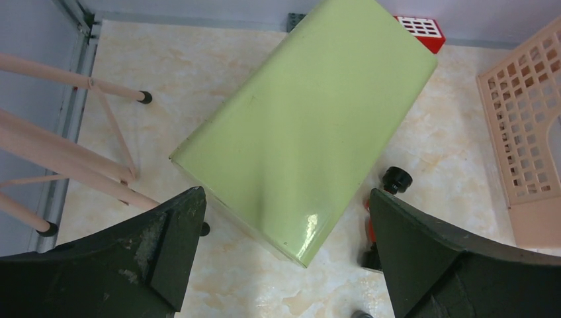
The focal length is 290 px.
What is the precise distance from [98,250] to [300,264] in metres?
0.196

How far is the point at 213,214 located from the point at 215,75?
0.763 feet

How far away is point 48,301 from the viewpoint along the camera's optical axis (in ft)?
0.184

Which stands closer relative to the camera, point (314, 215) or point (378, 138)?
point (314, 215)

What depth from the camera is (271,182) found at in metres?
0.245

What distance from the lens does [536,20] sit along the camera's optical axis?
56.3cm

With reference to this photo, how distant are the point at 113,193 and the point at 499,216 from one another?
0.560m

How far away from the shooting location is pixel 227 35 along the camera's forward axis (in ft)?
1.686

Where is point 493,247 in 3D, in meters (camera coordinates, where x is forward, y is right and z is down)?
(0.076, 0.056, 0.024)

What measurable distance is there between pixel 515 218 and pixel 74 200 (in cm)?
67.9

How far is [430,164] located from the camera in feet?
1.593

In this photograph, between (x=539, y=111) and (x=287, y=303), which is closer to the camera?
(x=287, y=303)

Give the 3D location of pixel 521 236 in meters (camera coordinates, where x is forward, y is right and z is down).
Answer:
(0.454, 0.380, 0.125)

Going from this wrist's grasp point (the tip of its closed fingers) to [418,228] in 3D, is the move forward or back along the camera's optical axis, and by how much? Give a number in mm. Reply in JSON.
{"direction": "back", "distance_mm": 57}

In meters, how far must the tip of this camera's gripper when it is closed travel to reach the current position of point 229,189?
0.098

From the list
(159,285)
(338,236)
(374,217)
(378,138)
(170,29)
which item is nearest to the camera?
(159,285)

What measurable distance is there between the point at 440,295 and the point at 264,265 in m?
0.350

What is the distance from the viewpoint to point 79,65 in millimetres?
482

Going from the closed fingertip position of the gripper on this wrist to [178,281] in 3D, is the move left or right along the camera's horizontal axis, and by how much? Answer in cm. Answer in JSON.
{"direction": "left", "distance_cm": 4.3}

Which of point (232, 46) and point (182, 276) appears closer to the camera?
point (182, 276)

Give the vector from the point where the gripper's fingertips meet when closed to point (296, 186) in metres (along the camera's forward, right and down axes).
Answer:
(0.101, 0.010, 0.005)

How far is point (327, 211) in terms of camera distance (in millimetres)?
252

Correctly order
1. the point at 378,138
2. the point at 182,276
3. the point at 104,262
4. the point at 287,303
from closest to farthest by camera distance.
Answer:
the point at 104,262, the point at 182,276, the point at 378,138, the point at 287,303

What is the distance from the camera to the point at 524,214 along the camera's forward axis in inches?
17.70

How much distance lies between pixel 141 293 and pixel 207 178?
15.0 centimetres

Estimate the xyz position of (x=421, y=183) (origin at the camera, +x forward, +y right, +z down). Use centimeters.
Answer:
(47.2, 22.5, 4.1)

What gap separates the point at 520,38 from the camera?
60.5 cm
